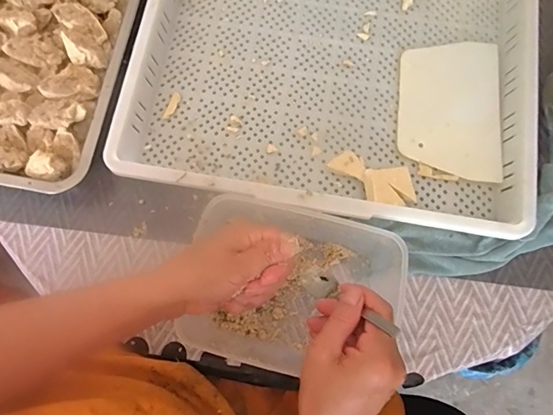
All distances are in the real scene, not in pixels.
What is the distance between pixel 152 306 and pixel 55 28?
15.39 inches

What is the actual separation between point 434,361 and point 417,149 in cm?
24.1

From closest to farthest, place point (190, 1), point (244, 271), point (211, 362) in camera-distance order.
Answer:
point (244, 271)
point (211, 362)
point (190, 1)

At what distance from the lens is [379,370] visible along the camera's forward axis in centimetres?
29.8

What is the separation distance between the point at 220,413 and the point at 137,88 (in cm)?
36.2

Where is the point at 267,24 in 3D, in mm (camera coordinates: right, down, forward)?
(-12, -241, 548)

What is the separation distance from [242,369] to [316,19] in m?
0.45

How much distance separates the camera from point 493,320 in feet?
1.50

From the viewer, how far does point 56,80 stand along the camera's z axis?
46.5 cm

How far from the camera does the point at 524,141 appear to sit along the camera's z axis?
18.61 inches

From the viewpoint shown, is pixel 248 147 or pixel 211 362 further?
pixel 248 147

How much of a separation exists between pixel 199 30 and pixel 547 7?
0.47m

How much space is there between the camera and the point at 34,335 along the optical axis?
1.075 feet

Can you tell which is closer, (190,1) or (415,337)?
(415,337)

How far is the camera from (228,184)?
0.44 m

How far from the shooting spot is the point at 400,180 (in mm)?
475

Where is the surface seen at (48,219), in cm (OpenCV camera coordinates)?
(-26.6, 1.4, 48.2)

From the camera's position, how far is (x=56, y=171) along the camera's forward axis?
1.494 ft

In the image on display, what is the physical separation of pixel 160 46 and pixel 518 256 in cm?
50.1

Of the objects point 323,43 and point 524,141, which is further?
point 323,43

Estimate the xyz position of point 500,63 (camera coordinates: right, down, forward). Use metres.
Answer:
(0.284, -0.183, 0.526)

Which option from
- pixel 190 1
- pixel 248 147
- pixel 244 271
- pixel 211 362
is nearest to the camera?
pixel 244 271

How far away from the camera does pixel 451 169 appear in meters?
0.49
